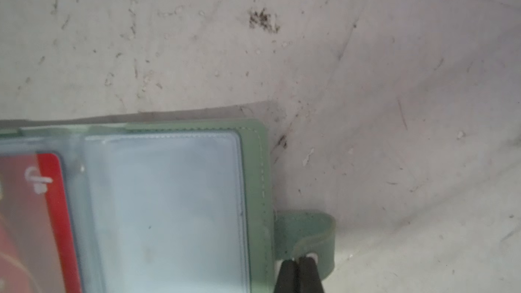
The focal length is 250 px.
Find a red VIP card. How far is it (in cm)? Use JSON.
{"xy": [2, 252], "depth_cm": 10.7}
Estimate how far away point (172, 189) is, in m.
0.11
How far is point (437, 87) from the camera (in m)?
0.12
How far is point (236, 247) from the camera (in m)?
0.12
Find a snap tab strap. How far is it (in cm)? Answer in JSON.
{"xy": [306, 229], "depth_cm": 11.9}
